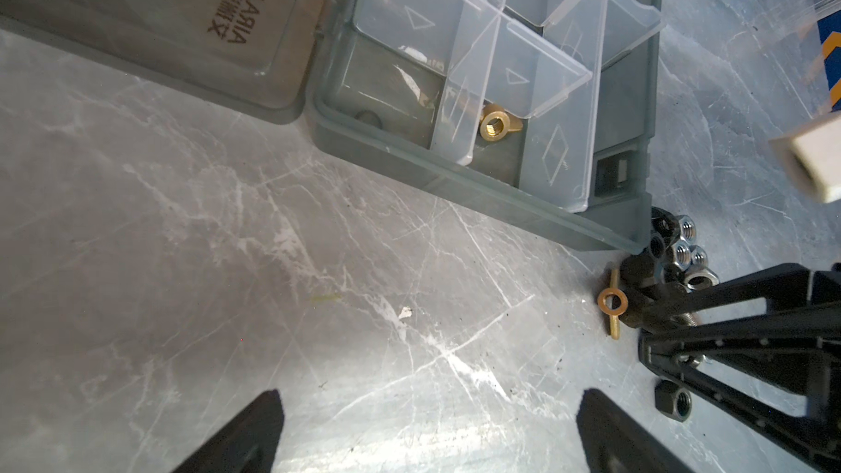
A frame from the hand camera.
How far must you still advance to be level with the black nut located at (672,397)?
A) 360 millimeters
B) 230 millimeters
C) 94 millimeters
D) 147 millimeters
C) 94 millimeters
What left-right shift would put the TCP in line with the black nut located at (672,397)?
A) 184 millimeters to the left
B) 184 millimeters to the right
B) 184 millimeters to the right
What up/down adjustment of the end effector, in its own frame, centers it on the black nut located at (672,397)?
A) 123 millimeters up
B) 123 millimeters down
B) 123 millimeters down
